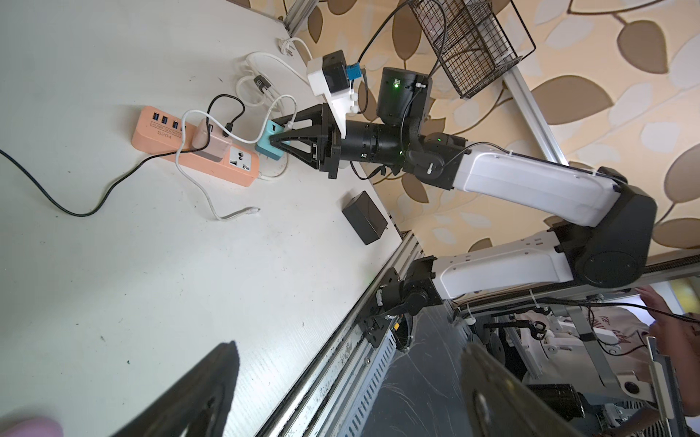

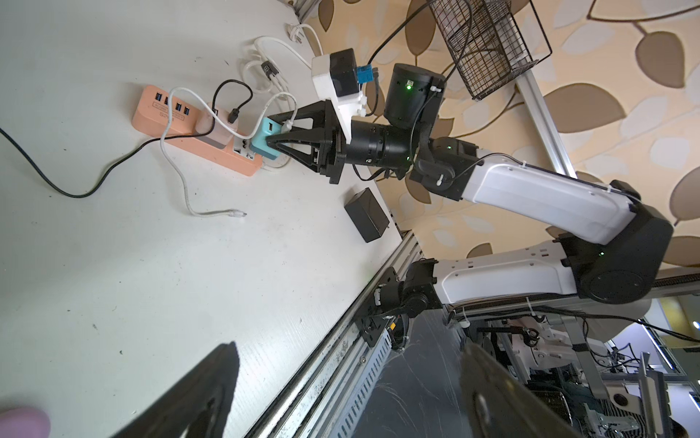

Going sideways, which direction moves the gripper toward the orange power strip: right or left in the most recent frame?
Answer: Left
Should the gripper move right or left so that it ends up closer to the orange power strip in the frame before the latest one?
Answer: Left
